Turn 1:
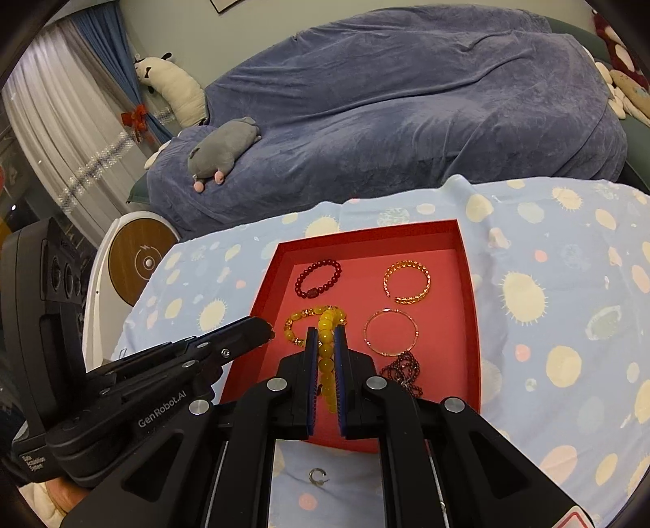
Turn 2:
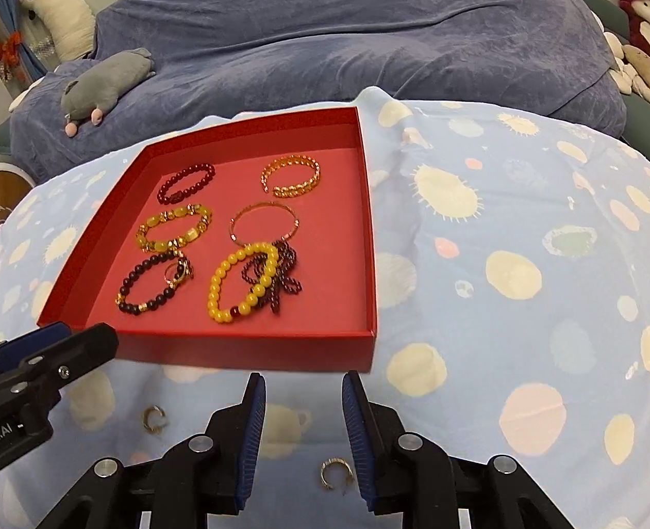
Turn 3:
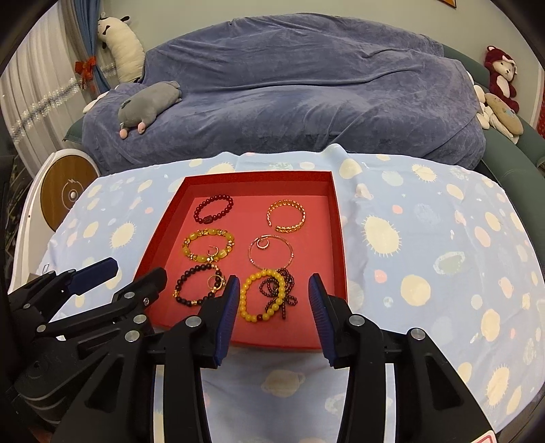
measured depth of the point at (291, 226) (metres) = 0.291
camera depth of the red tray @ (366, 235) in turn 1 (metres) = 0.309
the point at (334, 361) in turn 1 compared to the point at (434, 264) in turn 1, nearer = point at (334, 361) in turn 1
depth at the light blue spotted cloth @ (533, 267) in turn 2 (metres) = 0.207
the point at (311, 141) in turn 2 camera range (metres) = 0.316
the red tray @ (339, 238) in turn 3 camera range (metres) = 0.231
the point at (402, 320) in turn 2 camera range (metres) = 0.191
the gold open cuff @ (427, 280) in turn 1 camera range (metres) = 0.275
